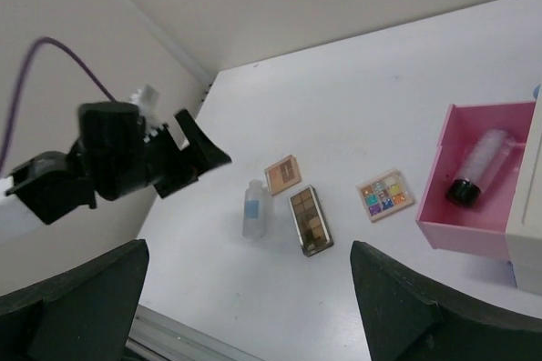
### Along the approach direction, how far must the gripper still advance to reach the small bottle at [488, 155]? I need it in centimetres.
21.2 centimetres.

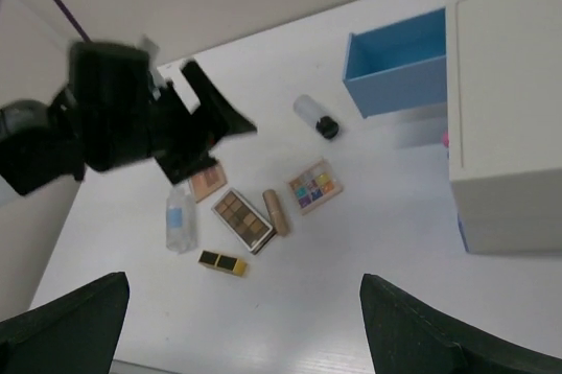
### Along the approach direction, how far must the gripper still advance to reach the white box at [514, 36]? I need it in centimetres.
30.0 centimetres.

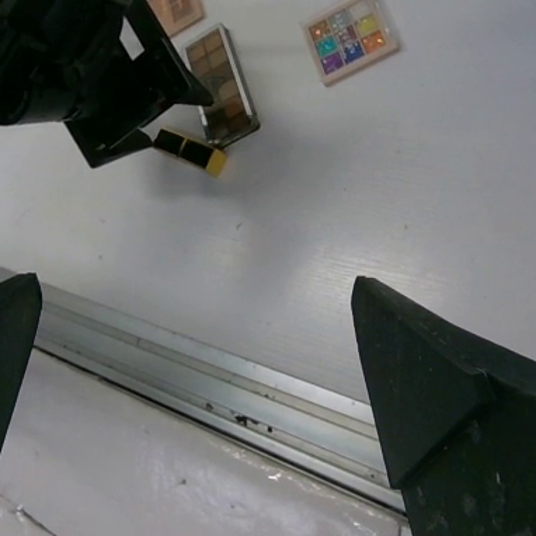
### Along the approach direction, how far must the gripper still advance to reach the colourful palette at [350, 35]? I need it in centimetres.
35.8 centimetres.

